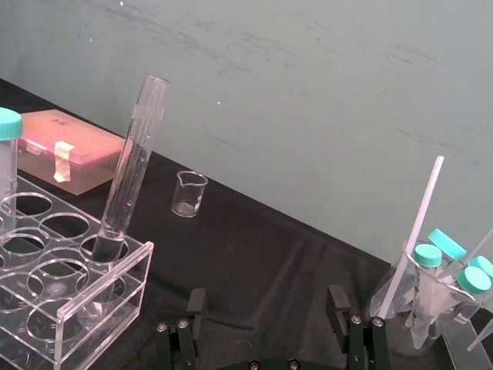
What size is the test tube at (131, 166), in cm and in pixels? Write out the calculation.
Physical size ≈ 12.0 cm
Opposite edges: (101, 262), (159, 78)
Size in pixels = sqrt((159 - 101)^2 + (262 - 78)^2) = 193 px
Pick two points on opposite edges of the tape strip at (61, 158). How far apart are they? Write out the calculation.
Physical size ≈ 4.9 cm
Opposite edges: (59, 182), (64, 141)
Size in pixels = sqrt((64 - 59)^2 + (182 - 141)^2) = 41 px
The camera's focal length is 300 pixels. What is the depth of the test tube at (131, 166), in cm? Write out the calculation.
Distance from the camera = focal length * physical size / size in pixels = 300 * 12.0 / 193 = 18.7 cm
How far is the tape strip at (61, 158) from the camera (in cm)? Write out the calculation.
Distance from the camera = focal length * physical size / size in pixels = 300 * 4.9 / 41 = 35.9 cm
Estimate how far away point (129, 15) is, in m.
0.76
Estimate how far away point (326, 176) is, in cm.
72.9
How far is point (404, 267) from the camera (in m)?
0.29
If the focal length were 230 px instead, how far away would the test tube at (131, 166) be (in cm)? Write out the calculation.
Distance from the camera = focal length * physical size / size in pixels = 230 * 12.0 / 193 = 14.3 cm
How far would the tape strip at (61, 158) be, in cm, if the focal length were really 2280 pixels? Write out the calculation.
Distance from the camera = focal length * physical size / size in pixels = 2280 * 4.9 / 41 = 272.5 cm
